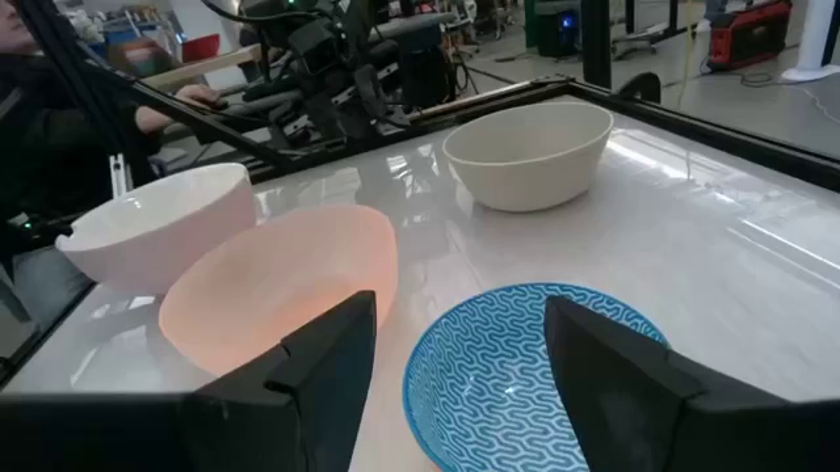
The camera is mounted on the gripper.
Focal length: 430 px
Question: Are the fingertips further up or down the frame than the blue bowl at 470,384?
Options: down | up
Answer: up

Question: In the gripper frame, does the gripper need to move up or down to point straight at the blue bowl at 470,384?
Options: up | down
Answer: down

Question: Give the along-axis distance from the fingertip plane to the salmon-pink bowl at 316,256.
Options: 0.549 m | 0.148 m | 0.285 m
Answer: 0.285 m

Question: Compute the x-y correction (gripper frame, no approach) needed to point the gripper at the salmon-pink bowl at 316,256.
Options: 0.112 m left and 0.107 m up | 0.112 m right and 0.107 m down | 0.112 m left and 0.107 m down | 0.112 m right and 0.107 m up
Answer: 0.112 m left and 0.107 m down

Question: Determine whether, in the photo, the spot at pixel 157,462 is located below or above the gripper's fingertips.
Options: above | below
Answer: below

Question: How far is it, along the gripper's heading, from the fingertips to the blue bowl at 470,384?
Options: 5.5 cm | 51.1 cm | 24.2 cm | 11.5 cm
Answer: 11.5 cm

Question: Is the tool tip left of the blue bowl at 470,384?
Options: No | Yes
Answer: Yes

